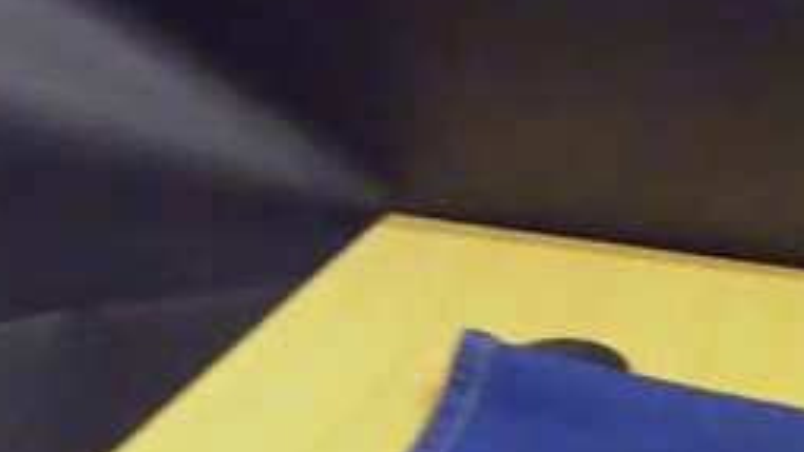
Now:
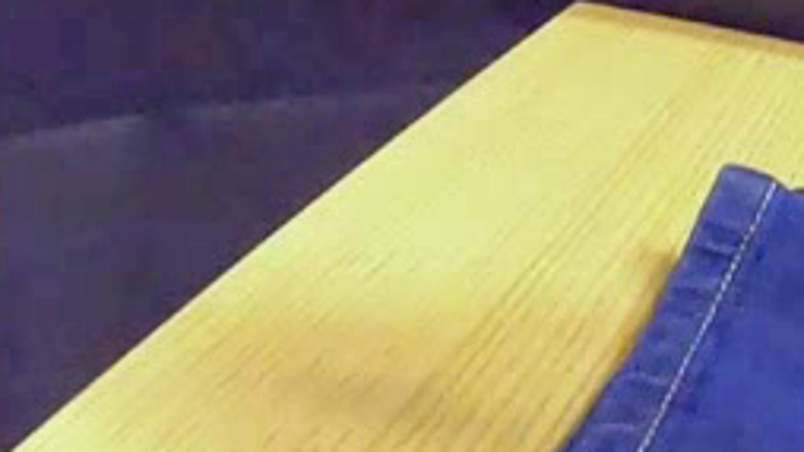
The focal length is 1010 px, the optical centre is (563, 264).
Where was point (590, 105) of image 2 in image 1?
[397, 293]
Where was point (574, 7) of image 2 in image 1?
[385, 220]
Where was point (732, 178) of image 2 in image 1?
[470, 339]
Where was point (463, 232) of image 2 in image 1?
[314, 383]
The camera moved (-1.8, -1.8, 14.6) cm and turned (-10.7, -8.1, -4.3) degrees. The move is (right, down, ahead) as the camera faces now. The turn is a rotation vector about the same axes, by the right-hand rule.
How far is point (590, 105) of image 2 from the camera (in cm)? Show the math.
Match in image 1: (397, 293)
Lens distortion: too large to triangulate
Depth by eye ≈ 35.4 cm
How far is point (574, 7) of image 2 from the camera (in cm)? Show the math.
Match in image 1: (385, 220)
Lens distortion: too large to triangulate
Depth by eye ≈ 42.0 cm
